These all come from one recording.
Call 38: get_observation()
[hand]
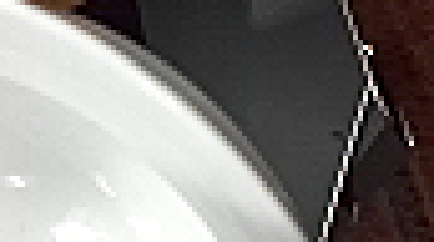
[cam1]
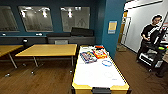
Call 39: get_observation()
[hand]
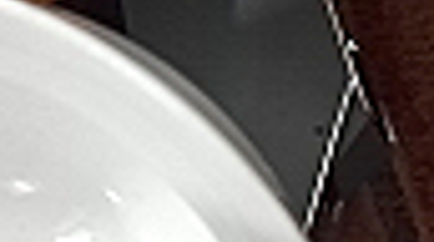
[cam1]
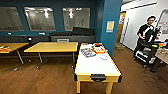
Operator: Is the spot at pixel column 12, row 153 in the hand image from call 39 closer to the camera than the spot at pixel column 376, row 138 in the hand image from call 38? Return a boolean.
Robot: True
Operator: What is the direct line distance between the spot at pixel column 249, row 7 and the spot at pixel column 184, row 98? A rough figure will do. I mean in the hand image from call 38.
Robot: 40 cm
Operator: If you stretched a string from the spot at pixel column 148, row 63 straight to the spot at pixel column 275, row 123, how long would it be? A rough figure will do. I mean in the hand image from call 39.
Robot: 34 cm
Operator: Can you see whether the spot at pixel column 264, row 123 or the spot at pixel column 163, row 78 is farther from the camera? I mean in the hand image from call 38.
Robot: The spot at pixel column 264, row 123
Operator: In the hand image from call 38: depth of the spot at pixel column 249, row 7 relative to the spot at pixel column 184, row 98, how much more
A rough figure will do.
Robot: 38 cm
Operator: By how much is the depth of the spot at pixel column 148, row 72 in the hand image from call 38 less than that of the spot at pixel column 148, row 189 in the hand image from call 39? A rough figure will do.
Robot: 4 cm
